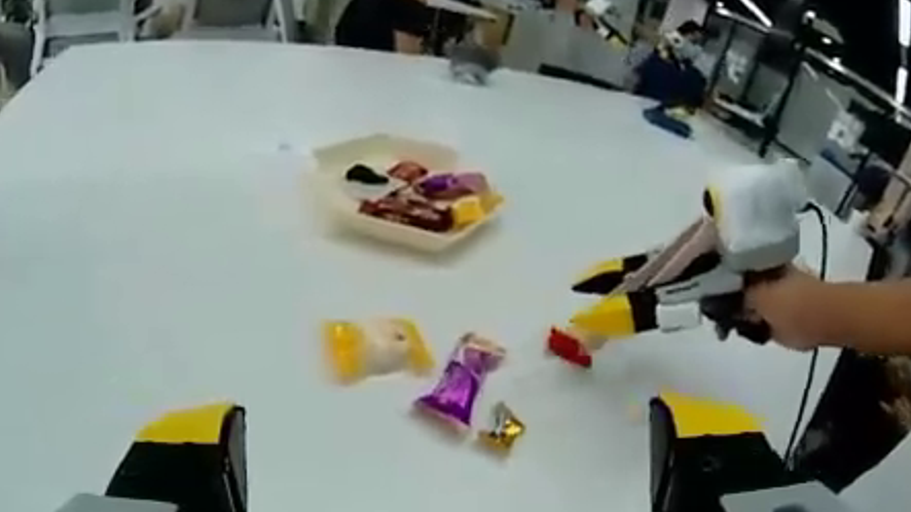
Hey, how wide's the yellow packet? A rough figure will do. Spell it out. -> Four centimetres.
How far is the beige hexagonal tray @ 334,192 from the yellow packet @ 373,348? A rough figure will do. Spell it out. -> Twenty-one centimetres.
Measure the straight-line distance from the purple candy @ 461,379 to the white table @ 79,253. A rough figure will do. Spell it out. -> Thirty-four centimetres.
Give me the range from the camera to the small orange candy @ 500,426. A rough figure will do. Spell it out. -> Twenty-six centimetres.
